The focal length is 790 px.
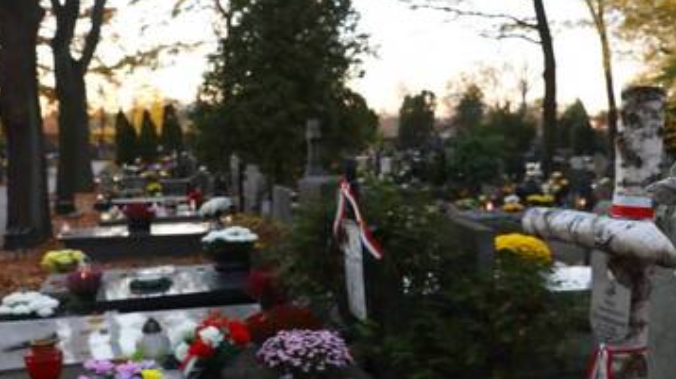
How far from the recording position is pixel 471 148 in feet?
83.0

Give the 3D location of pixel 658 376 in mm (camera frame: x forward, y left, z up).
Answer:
(5013, -2104, -1230)

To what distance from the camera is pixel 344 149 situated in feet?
79.8

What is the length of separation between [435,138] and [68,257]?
31.5 meters

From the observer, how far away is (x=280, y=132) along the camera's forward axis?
23.0 metres

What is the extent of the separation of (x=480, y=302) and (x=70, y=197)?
18.9m

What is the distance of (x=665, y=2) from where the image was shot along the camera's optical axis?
726 inches

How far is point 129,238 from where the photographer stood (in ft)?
46.5

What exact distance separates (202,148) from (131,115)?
4802 centimetres

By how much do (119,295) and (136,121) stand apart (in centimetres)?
6474

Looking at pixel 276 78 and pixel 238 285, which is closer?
pixel 238 285

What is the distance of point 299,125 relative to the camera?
2314 cm

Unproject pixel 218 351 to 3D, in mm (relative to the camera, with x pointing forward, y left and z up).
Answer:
(5809, 865, -1181)

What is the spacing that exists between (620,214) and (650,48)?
21.1 metres

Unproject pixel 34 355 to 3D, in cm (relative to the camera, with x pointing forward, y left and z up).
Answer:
(553, 205, -113)

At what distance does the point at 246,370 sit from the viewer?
6.10m

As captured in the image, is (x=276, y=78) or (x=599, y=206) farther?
(x=276, y=78)

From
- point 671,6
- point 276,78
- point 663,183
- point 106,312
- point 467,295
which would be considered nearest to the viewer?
point 663,183

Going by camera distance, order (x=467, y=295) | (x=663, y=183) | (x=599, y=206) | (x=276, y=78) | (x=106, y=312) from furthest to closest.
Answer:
(x=276, y=78), (x=106, y=312), (x=599, y=206), (x=467, y=295), (x=663, y=183)

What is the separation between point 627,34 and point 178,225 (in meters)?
14.8

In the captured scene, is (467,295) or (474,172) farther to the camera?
(474,172)

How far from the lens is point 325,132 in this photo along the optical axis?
23.5m

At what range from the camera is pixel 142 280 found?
10.2m
